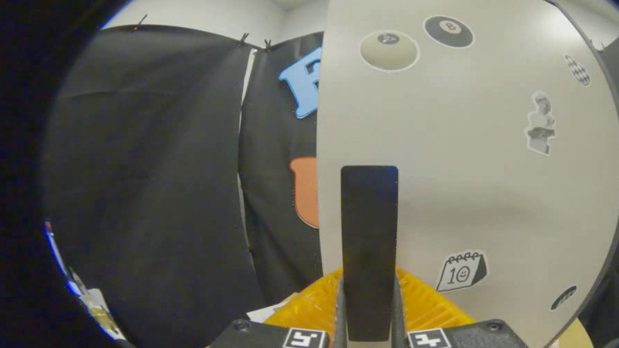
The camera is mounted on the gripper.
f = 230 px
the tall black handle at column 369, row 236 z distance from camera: 12 centimeters
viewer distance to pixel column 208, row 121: 108 centimeters
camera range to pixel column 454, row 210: 15 centimeters
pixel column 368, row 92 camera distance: 17 centimeters
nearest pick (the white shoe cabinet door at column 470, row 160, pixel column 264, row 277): the white shoe cabinet door at column 470, row 160
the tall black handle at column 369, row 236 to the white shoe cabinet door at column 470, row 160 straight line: 11 centimeters
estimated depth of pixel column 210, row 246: 104 centimeters
